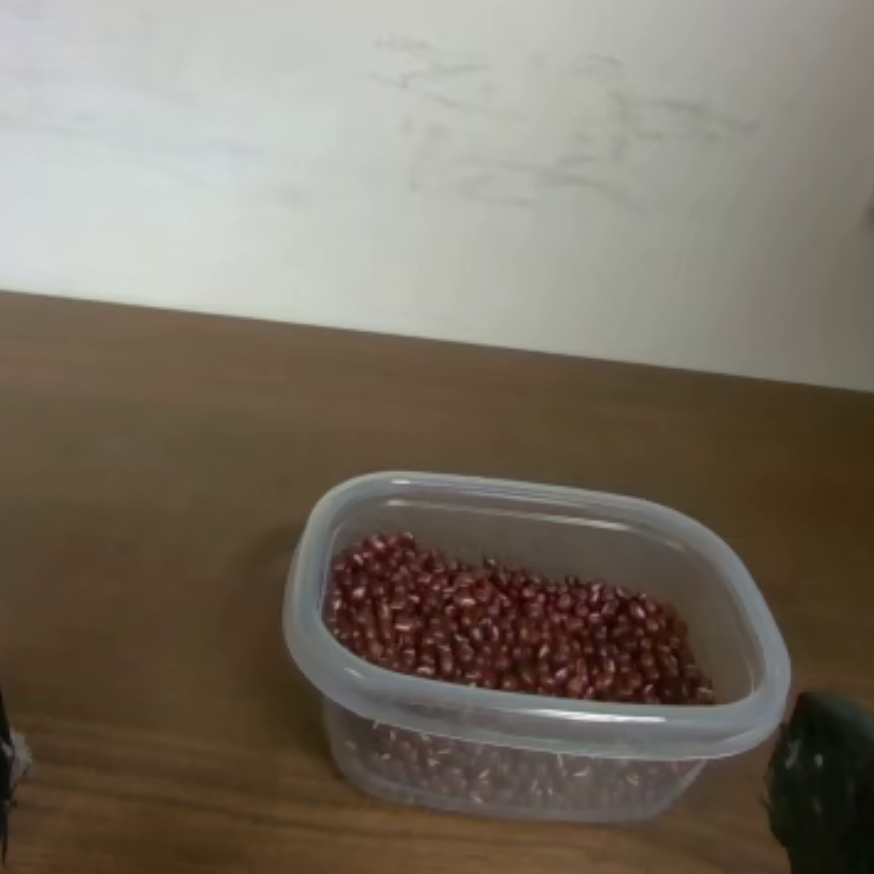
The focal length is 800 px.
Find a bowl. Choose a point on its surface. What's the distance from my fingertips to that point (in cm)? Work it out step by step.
Where the fingertips would meet: at (401, 723), depth ≈ 9.5 cm
Bowl: at (445, 747), depth ≈ 24.2 cm
Ahead = object depth - fingertip depth = 24.2 - 9.5 = 14.7 cm
Right of the fingertips ≈ 1.3 cm
Down from the fingertips ≈ 6.1 cm
Total distance = √(ahead² + right² + down²) = √(14.7² + 1.3² + 6.1²) = 16.0 cm
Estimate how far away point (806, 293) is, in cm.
60.3
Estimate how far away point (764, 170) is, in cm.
56.0
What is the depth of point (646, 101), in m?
0.539
